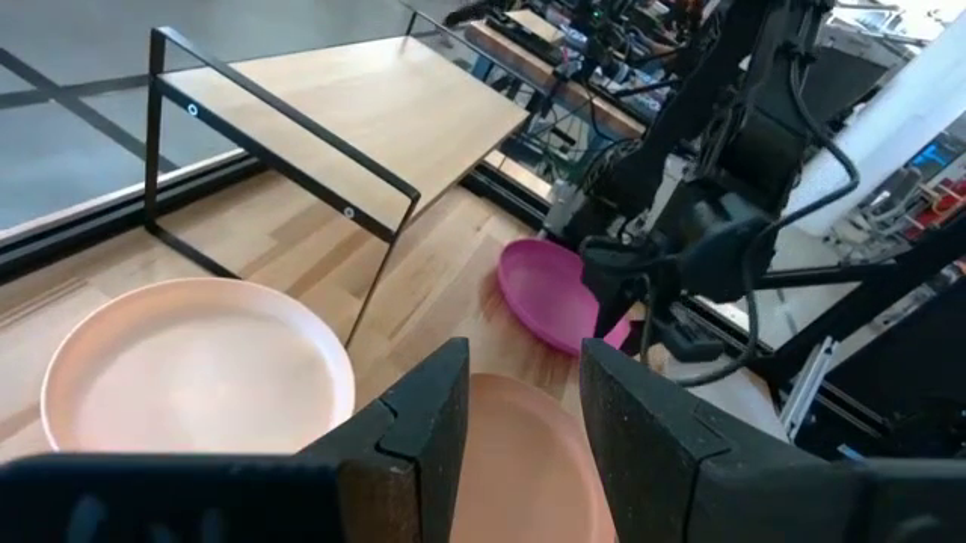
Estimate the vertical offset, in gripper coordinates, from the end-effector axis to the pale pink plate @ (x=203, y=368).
12.9 centimetres down
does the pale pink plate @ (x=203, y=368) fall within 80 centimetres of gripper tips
yep
